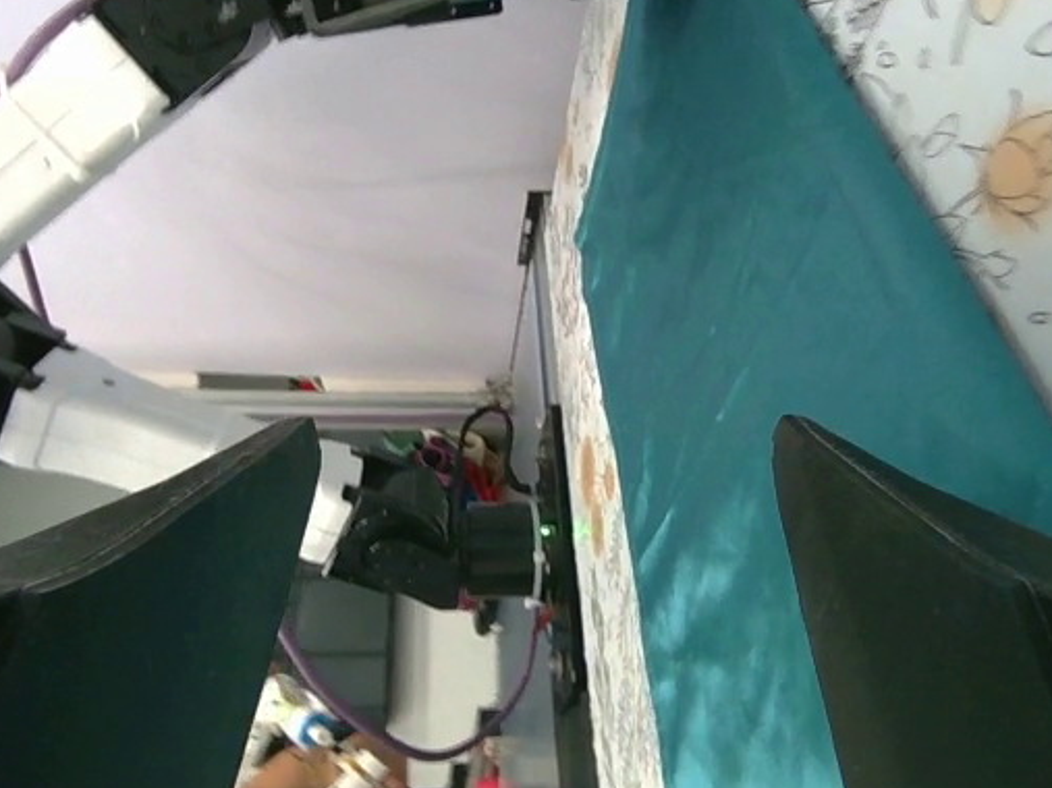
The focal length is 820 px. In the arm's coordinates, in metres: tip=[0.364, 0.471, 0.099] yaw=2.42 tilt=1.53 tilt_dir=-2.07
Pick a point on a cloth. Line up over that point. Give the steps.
Cloth: at (768, 270)
Going straight down, the gripper lands at: (897, 453)
Gap right in the picture ≈ -0.043 m
Gap up in the picture ≈ 0.067 m
Picture right, in the arm's axes = (cos(yaw), sin(yaw)) = (cos(2.42), sin(2.42)) = (-0.751, 0.661)
Picture up, in the arm's axes = (-sin(yaw), cos(yaw)) = (-0.661, -0.751)
Move = gap right * picture right + gap up * picture up = -0.043 * (-0.751, 0.661) + 0.067 * (-0.661, -0.751) = (-0.012, -0.079) m
Target = tip + move = (0.364, 0.471) + (-0.012, -0.079) = (0.352, 0.392) m
Length of the move = sqrt((-0.012)^2 + (-0.079)^2) = 0.080 m
Lined up before moving (within 0.02 m)? 0.080 >= 0.02, so no
